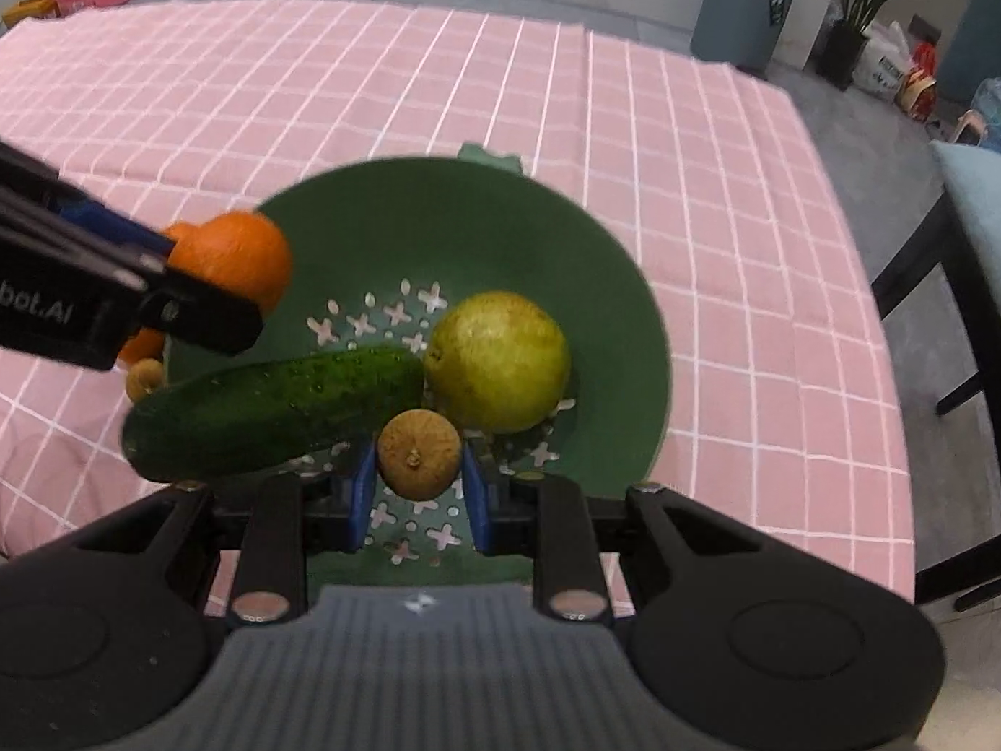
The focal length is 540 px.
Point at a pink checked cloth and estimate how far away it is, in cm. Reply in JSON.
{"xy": [177, 110], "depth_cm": 42.2}
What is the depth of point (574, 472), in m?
0.226
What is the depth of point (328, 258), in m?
0.271
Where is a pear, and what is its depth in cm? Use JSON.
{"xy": [499, 361], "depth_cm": 21.6}
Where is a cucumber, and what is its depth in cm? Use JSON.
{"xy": [238, 420], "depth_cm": 16.1}
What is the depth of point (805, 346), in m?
0.286
